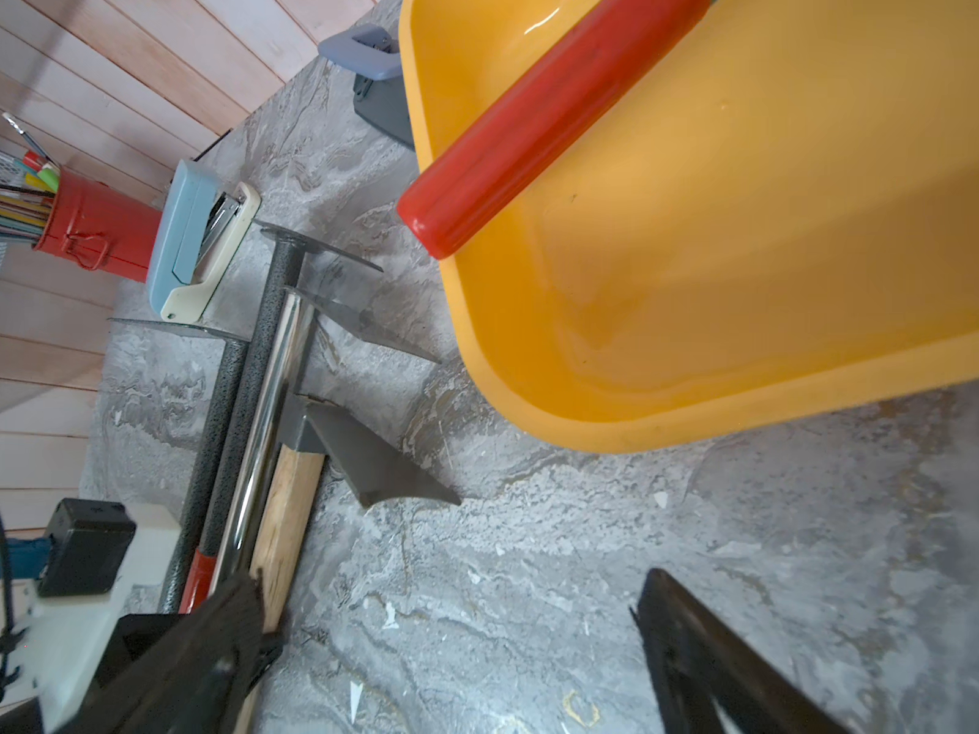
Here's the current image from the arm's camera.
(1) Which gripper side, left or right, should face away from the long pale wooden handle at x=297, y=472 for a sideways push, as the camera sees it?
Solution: right
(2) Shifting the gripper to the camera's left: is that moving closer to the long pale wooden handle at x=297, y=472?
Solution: yes
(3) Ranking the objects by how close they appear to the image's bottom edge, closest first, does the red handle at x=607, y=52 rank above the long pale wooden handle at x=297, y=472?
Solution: no
